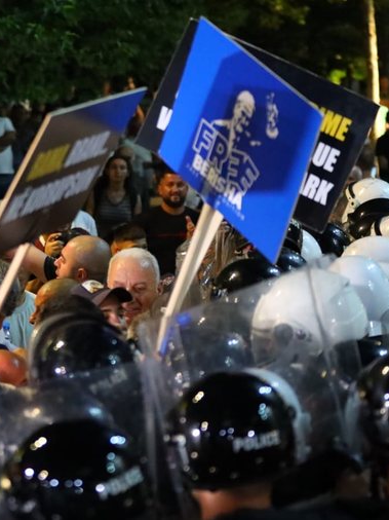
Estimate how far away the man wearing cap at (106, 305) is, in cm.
859.8
